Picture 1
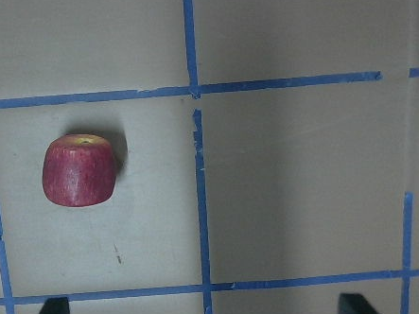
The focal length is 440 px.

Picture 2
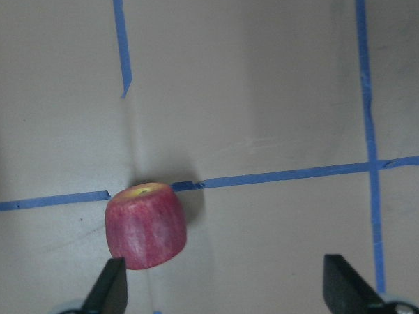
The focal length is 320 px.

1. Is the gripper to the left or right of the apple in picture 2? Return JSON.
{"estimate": "right"}
